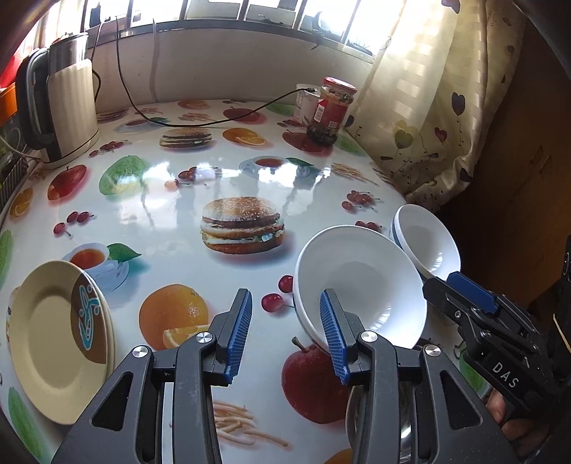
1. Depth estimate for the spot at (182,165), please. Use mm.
It's about 279 millimeters away.
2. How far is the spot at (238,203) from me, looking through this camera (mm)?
260 millimeters, roughly.
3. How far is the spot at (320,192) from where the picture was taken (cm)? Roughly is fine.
Depth: 31 centimeters.
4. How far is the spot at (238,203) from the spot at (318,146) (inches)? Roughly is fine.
About 9 inches, straight-line.
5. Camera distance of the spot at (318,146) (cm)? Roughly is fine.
Somewhere near 40 centimeters.
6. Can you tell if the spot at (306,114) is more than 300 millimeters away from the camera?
yes
